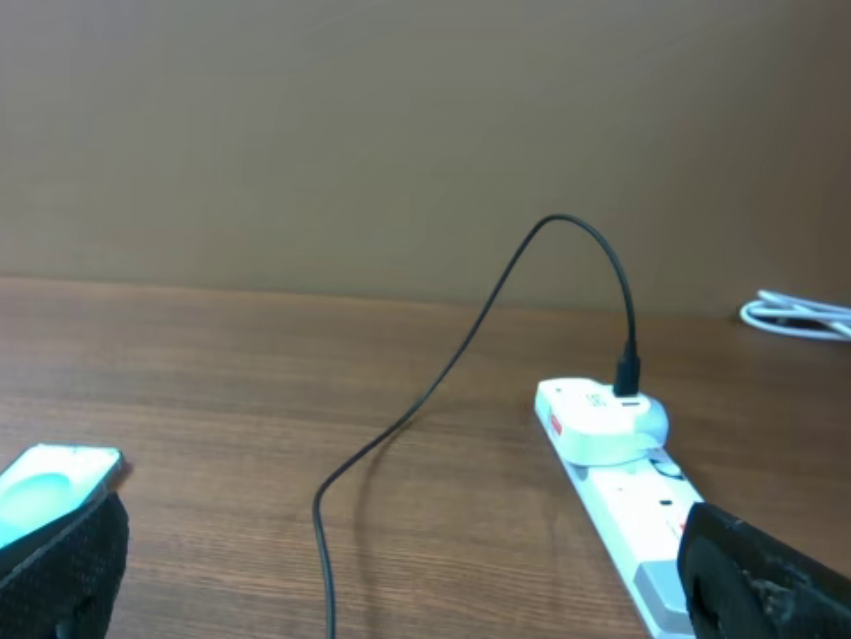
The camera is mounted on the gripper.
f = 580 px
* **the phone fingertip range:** 13.7 in.
